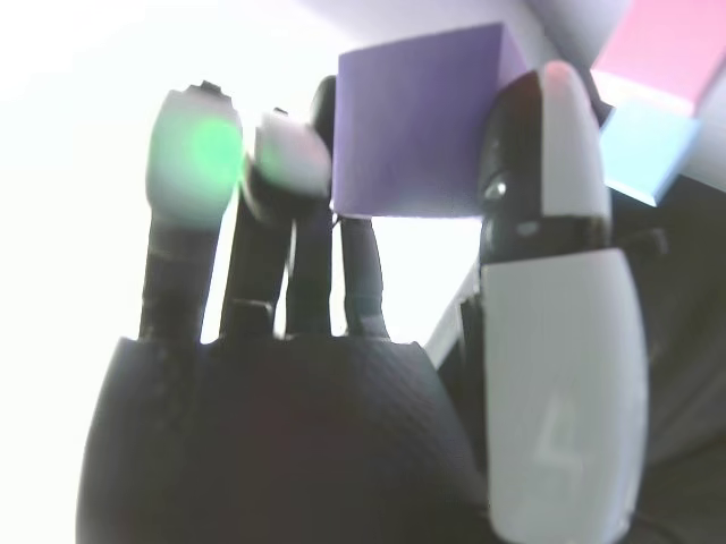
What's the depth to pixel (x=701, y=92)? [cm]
24.0
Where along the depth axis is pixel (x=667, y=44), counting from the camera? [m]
0.246
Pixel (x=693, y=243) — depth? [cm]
65.9
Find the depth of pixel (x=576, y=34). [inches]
13.2
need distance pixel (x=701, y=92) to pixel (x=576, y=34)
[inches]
5.7
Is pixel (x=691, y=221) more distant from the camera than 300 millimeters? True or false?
true
